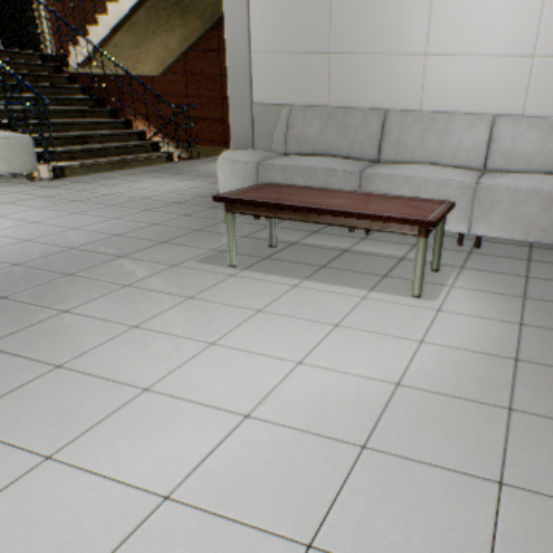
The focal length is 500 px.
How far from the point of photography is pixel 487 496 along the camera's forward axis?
1.49 meters

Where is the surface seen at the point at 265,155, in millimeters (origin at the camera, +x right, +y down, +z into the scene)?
(-63, -1226, 5469)

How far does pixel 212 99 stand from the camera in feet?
42.9

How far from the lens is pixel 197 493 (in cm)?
159

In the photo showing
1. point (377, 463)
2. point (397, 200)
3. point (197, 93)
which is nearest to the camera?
point (377, 463)

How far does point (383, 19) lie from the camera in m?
5.09

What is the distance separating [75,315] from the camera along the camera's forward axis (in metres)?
3.03

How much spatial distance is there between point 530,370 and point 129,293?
8.08 feet

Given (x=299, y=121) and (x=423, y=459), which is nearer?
(x=423, y=459)

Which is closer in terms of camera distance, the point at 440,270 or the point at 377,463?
the point at 377,463

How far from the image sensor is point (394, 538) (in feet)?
4.45

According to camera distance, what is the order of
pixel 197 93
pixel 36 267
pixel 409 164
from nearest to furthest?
pixel 36 267 < pixel 409 164 < pixel 197 93

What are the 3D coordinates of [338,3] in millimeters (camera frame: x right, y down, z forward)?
(668, -2653, 5254)

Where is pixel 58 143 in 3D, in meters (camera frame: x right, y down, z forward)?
(-3.27, -1.97, 8.55)

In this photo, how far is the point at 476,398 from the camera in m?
2.05

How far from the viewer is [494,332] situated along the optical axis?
270 cm

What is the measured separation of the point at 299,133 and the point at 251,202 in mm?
2252

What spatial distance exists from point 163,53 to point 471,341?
11.7m

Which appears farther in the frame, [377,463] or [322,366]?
[322,366]

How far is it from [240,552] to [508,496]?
886mm

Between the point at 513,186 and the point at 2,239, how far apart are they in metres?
4.35

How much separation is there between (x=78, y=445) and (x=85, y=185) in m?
6.09

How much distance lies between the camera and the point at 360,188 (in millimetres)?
4729
